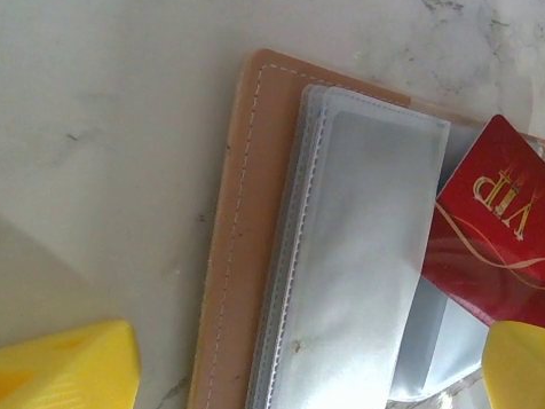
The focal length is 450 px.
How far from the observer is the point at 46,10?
0.073 meters

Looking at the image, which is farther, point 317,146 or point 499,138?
point 499,138

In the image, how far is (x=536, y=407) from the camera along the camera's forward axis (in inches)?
2.79

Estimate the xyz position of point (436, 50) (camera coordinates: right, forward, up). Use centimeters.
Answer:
(5.0, 13.3, 4.7)

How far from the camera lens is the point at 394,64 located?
0.405ft

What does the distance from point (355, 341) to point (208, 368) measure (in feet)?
0.132

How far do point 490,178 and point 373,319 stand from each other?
0.184ft

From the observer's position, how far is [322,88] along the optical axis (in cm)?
9.7

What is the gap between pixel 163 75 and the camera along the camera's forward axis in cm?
8.6

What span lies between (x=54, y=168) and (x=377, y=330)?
90 millimetres

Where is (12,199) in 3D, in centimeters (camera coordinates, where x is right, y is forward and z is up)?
(-4.3, 7.7, 0.1)

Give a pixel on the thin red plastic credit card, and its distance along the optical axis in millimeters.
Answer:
(491, 262), 139 millimeters

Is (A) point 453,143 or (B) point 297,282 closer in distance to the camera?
(B) point 297,282

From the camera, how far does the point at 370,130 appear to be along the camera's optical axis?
0.103 m

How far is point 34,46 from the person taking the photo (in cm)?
7.3

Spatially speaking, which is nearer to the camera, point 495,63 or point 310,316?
point 310,316

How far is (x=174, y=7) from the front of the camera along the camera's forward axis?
0.277 ft
